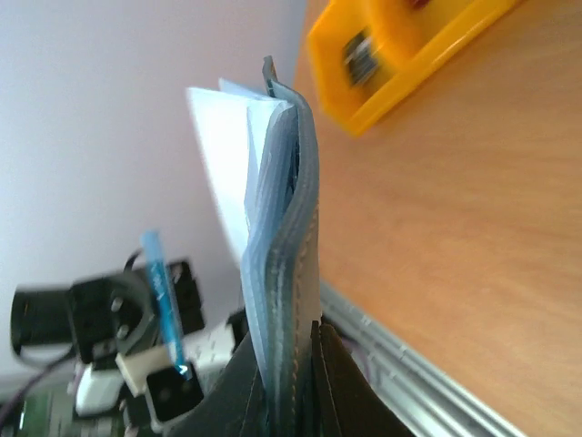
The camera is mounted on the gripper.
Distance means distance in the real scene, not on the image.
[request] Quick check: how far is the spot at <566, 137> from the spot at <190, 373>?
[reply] 38.7 centimetres
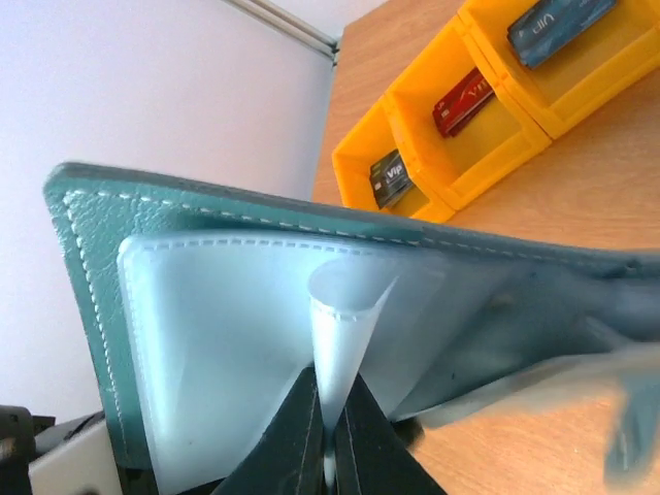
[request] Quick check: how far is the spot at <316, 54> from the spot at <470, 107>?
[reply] 46.1 centimetres
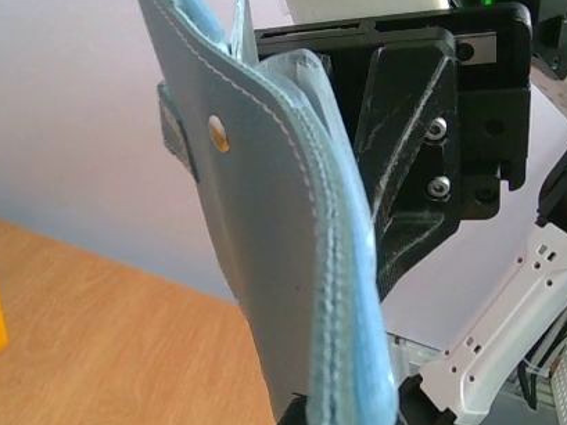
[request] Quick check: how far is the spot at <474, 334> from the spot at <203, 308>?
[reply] 39.6 centimetres
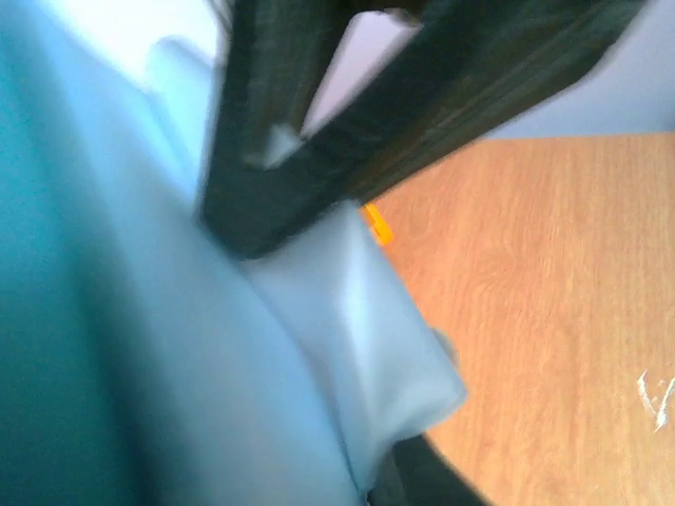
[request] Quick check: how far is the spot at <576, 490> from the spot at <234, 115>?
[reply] 37.1 centimetres
